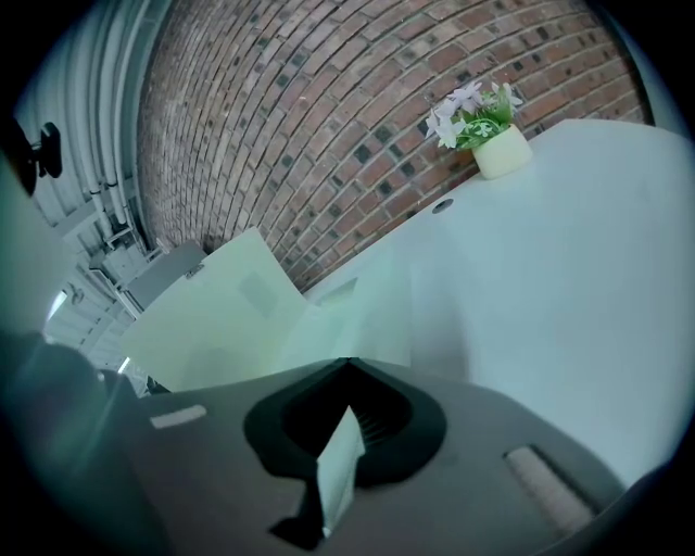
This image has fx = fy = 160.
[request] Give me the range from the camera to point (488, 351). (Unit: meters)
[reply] 0.113 m
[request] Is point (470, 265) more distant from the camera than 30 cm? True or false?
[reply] false
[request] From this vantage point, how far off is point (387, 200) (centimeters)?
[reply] 46.4 cm
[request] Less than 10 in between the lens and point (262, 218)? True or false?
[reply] false
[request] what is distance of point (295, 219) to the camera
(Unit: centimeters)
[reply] 60.0 cm
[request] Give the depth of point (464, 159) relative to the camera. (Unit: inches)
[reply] 12.7 in
